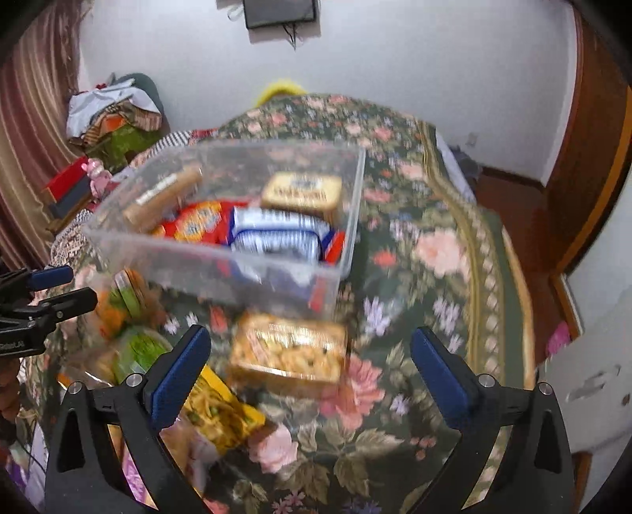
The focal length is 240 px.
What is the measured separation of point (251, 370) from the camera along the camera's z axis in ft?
0.450

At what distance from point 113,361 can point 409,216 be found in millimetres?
303

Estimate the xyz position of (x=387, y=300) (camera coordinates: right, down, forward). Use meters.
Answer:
(0.063, 0.030, 0.187)

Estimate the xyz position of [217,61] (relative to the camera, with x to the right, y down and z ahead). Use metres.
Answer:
(-0.573, -1.255, 1.057)

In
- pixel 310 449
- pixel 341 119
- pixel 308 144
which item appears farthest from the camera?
pixel 341 119

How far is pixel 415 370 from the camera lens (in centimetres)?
15.6

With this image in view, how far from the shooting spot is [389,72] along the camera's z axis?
3.476ft

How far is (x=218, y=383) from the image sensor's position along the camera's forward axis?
13.5 centimetres

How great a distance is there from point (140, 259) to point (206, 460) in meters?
0.164

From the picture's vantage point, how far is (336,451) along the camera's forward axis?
120 millimetres

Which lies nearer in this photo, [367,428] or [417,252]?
[367,428]

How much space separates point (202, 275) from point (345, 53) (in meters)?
1.496

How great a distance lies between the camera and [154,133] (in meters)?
1.281

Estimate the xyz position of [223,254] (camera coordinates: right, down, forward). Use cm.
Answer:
(-4.9, -0.4, 13.5)

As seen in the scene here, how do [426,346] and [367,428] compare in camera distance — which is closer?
[426,346]

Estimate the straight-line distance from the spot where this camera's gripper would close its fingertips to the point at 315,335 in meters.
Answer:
0.027

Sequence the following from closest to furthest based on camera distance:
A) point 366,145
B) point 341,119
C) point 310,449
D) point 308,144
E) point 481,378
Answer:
1. point 481,378
2. point 310,449
3. point 308,144
4. point 366,145
5. point 341,119

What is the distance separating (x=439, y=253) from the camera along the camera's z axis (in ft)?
0.655

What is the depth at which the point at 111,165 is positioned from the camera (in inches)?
43.81

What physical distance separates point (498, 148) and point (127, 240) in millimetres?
2051

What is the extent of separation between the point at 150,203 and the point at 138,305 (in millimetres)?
108

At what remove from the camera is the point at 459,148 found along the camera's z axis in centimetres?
123.0

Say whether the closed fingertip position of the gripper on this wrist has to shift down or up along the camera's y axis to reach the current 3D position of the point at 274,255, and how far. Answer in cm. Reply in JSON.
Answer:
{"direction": "up", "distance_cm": 4.1}

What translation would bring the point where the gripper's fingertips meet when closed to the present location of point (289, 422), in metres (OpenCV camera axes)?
(-0.014, 0.068, 0.006)

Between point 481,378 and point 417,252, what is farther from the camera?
point 417,252

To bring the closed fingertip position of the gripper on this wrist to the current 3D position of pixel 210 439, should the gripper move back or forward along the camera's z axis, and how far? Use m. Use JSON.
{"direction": "back", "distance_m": 0.024}

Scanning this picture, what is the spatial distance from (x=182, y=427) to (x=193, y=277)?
10.9cm
